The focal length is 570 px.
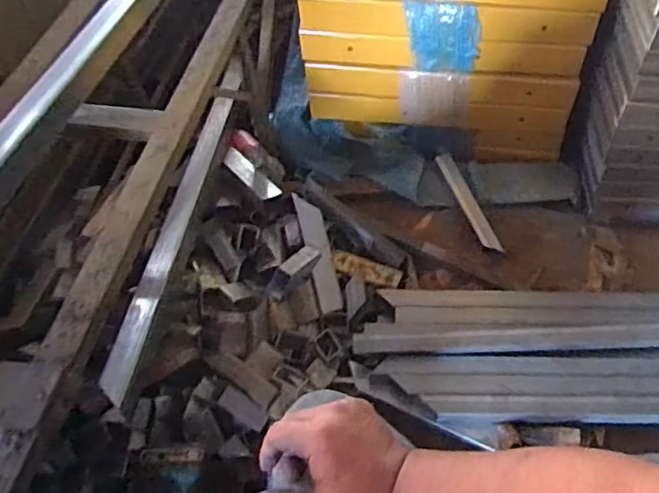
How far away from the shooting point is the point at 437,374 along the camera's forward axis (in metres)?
1.09

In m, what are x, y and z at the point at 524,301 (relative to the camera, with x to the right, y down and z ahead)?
(0.421, 0.118, 1.177)

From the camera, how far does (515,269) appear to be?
124.7 centimetres

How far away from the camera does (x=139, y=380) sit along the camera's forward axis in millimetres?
1045

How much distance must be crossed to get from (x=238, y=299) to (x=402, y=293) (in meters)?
0.33

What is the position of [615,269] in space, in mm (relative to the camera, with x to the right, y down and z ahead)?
(653, 52, 1220)

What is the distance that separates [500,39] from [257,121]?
0.60 m

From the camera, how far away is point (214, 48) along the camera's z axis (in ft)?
3.57

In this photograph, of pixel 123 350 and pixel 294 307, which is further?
pixel 294 307

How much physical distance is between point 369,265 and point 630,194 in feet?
1.99

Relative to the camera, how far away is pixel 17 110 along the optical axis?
29.53 inches

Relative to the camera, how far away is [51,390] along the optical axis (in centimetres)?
77.3

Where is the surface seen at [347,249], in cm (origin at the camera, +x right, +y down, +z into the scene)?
(4.7, 0.5, 127.5)

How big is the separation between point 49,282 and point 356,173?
66.5 centimetres

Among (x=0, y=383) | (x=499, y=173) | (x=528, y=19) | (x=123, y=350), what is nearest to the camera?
(x=0, y=383)

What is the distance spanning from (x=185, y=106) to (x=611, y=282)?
0.94 metres

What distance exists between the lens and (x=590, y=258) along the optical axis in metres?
1.24

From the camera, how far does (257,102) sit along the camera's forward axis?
137.6 centimetres

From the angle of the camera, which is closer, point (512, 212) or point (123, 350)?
point (123, 350)

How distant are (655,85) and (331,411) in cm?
84.8

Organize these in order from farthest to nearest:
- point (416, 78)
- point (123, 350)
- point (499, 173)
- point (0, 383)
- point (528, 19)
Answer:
1. point (499, 173)
2. point (416, 78)
3. point (528, 19)
4. point (123, 350)
5. point (0, 383)

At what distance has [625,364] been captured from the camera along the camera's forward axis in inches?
40.02
